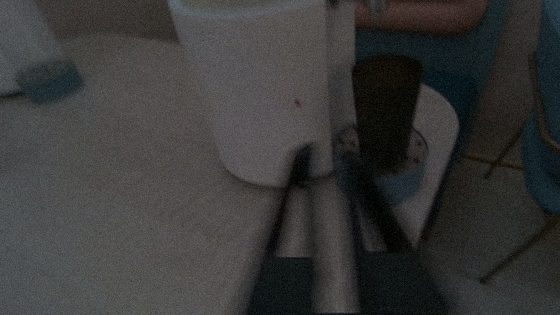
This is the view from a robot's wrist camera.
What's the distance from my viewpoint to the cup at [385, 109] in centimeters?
About 35.3 cm.
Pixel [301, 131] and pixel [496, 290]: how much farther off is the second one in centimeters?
About 62.0 cm.
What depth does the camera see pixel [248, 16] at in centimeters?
About 31.8 cm.
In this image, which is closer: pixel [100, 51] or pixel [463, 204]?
Pixel [100, 51].
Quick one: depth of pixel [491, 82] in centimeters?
About 126.5 cm.
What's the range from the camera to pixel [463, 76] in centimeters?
About 127.4 cm.
